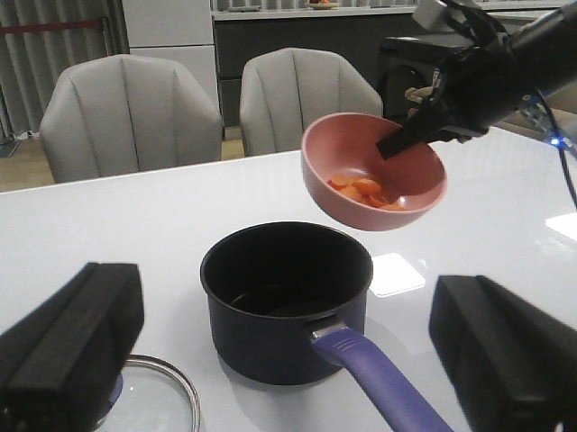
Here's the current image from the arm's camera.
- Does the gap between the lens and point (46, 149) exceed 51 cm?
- Yes
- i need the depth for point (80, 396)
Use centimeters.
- About 8.3 cm
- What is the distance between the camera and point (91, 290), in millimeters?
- About 102 mm
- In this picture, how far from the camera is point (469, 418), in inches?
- About 3.4 in
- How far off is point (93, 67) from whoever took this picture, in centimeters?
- About 125.6 cm
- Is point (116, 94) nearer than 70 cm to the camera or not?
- No
